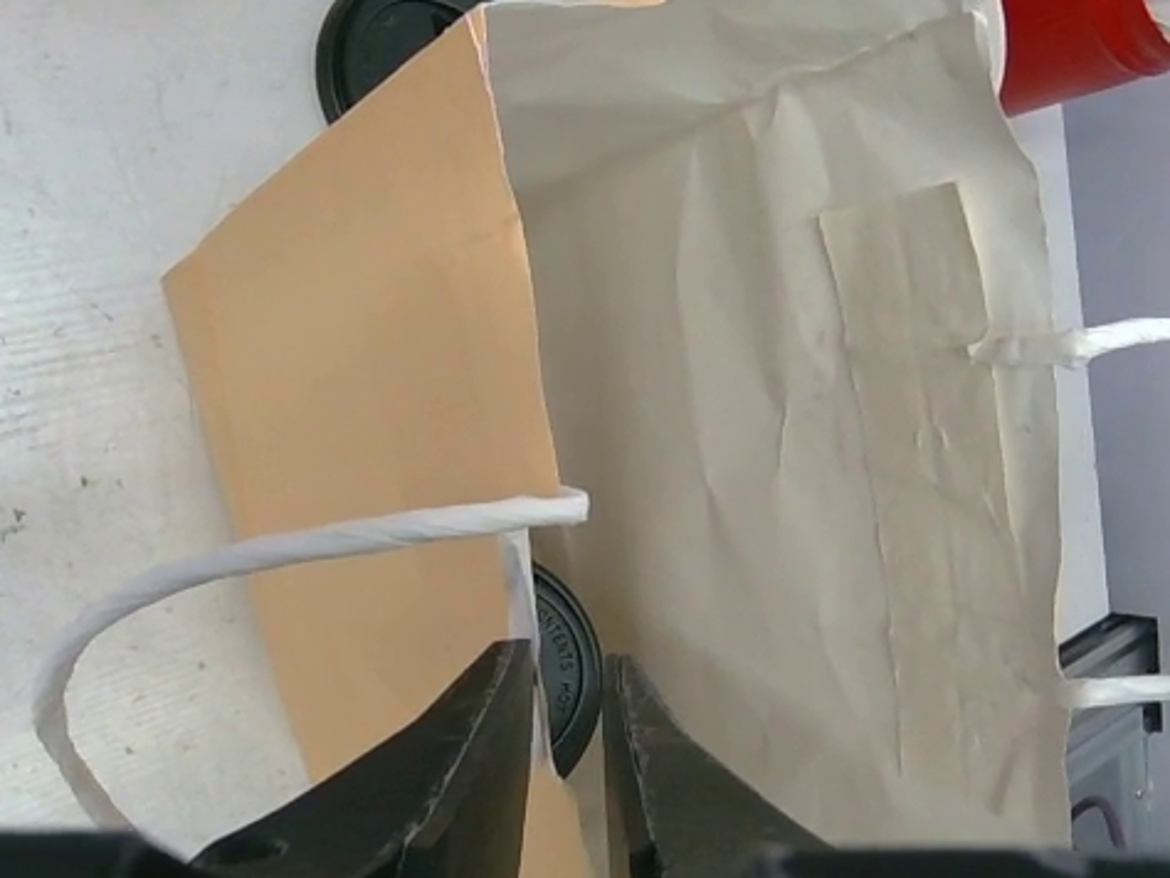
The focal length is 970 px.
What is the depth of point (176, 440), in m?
0.36
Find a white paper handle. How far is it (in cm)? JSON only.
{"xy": [1065, 348], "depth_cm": 18.9}
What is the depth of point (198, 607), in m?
0.37
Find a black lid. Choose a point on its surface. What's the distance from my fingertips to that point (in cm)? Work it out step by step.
Where the fingertips would meet: at (564, 668), depth ~ 14.9 cm
Black lid: at (566, 649), depth ~ 31.1 cm
Ahead = object depth - fingertip depth = 31.1 - 14.9 = 16.2 cm
Right of the fingertips ~ -0.5 cm
Down from the fingertips ~ 1.3 cm
Straight-line distance = sqrt(ahead**2 + right**2 + down**2) = sqrt(16.2**2 + (-0.5)**2 + 1.3**2) = 16.3 cm
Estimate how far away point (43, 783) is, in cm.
34.5
